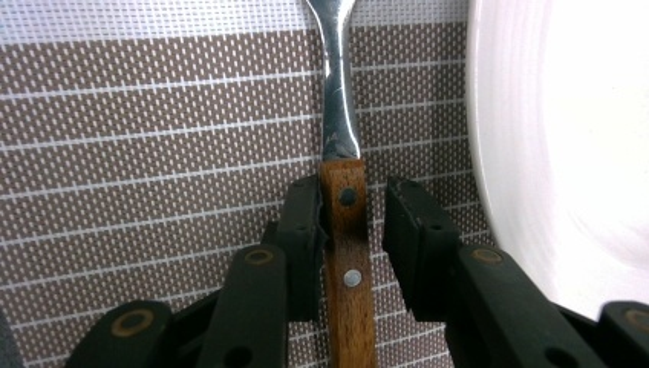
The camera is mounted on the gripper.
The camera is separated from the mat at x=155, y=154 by 9 cm.
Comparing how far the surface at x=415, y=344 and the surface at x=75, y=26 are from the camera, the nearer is the surface at x=75, y=26.
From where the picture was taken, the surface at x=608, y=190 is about 13 cm away.
